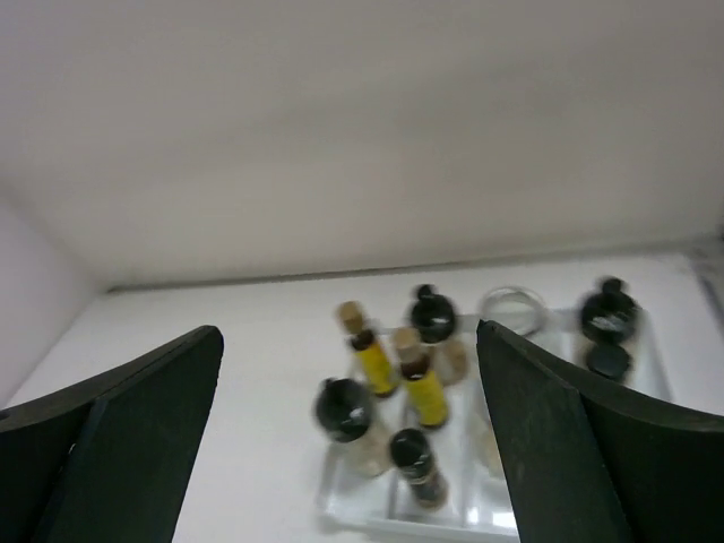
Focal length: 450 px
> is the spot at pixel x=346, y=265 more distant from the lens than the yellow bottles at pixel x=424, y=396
Yes.
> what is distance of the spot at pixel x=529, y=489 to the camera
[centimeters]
10.3 centimeters.
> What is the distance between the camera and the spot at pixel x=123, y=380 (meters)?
0.095 meters.
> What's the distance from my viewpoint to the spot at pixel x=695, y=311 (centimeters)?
53.2 centimeters.
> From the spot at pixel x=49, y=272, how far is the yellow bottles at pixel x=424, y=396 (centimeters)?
81.5 centimeters.
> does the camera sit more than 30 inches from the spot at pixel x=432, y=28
No.
